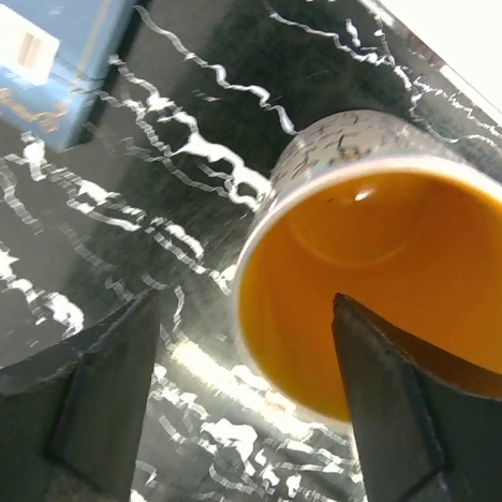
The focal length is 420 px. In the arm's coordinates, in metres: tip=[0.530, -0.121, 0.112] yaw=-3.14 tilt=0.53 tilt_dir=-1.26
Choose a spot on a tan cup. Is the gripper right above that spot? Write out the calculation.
Tan cup: pixel (377, 217)
Where the gripper would land: (275, 223)
Offset right in the picture ≈ 0.053 m
Offset up in the picture ≈ 0.009 m
Picture right, in the arm's axes = (cos(yaw), sin(yaw)) = (cos(-3.14), sin(-3.14)) = (-1.000, -0.002)
Picture up, in the arm's axes = (-sin(yaw), cos(yaw)) = (0.002, -1.000)
Move = offset right × picture right + offset up × picture up = 0.053 × (-1.000, -0.002) + 0.009 × (0.002, -1.000) = (-0.053, -0.009) m
Goal = tip + move = (0.530, -0.121) + (-0.053, -0.009) = (0.477, -0.130) m
Length of the move = √((-0.053)² + (-0.009)²) = 0.054 m
Lined up (within 0.02 m)? 0.054 ≥ 0.02, so no
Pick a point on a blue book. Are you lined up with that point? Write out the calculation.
Blue book: pixel (28, 50)
Where the gripper would land: (275, 223)
Offset right in the picture ≈ -0.117 m
Offset up in the picture ≈ 0.089 m
Picture right, in the arm's axes = (cos(yaw), sin(yaw)) = (cos(-3.14), sin(-3.14)) = (-1.000, -0.002)
Picture up, in the arm's axes = (-sin(yaw), cos(yaw)) = (0.002, -1.000)
Move = offset right × picture right + offset up × picture up = -0.117 × (-1.000, -0.002) + 0.089 × (0.002, -1.000) = (0.117, -0.089) m
Goal = tip + move = (0.530, -0.121) + (0.117, -0.089) = (0.647, -0.210) m
Length of the move = √(0.117² + (-0.089)²) = 0.147 m
Lined up (within 0.02 m)? 0.147 ≥ 0.02, so no
